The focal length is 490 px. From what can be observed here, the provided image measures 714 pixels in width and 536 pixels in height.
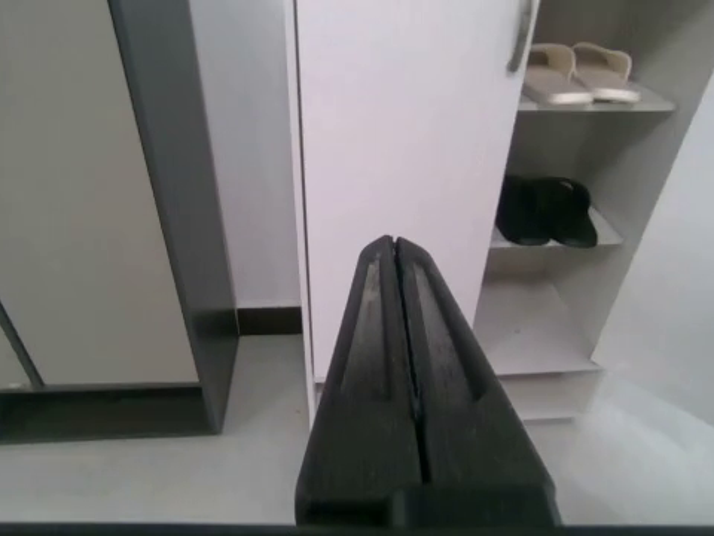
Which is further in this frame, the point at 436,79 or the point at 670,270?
the point at 670,270

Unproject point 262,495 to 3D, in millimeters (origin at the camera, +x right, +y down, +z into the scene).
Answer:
(-158, 376, 809)

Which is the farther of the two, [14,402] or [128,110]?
[14,402]

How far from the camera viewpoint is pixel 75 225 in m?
0.607

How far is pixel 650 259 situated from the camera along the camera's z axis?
696 mm

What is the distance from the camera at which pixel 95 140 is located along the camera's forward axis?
54.5 cm

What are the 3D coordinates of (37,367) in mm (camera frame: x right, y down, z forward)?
(-490, 152, 745)

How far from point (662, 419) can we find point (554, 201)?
1.631 feet

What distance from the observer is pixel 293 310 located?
1.066 meters

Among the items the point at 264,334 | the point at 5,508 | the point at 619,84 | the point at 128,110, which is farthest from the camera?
the point at 264,334

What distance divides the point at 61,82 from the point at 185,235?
23.7 cm

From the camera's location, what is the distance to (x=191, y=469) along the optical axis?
83.4 cm

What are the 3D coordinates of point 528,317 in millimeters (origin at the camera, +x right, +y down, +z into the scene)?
(320, 94, 926)

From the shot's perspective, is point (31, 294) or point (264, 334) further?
point (264, 334)

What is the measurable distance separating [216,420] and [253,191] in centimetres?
41.4

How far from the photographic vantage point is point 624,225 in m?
0.748

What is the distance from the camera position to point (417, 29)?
1.653 ft

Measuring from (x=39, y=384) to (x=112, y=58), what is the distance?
21.35 inches

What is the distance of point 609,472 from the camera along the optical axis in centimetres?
86.1

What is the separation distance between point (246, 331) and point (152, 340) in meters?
0.362

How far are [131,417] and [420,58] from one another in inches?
29.71

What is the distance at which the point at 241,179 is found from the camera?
890 millimetres

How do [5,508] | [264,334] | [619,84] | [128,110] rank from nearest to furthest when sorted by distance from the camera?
1. [128,110]
2. [619,84]
3. [5,508]
4. [264,334]
